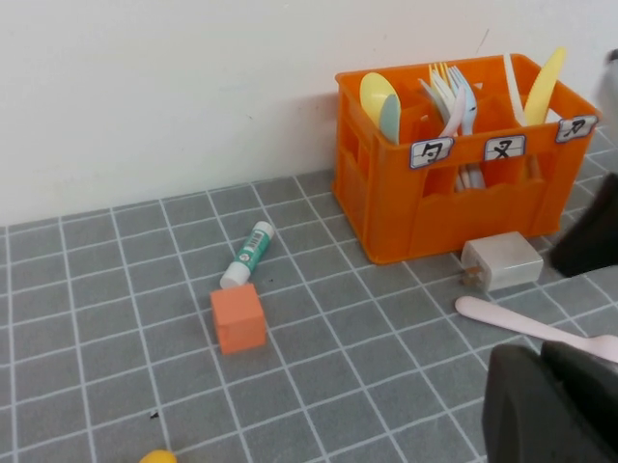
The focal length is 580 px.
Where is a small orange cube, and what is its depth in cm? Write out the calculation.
Location: (237, 308)
Opposite edges: (232, 288), (245, 349)
Span in pixels = √((245 − 232)² + (349 − 288)²) = 62 px
Actual span ≈ 5.1 cm
Distance = focal length × actual span / span in pixels = 580 × 5.1 / 62 = 47.7 cm
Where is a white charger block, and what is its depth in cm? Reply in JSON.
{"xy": [505, 260], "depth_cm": 52.3}
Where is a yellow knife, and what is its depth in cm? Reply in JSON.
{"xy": [537, 105], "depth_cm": 55.1}
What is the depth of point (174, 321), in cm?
49.7
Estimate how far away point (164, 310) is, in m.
0.508
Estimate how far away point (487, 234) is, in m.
0.566
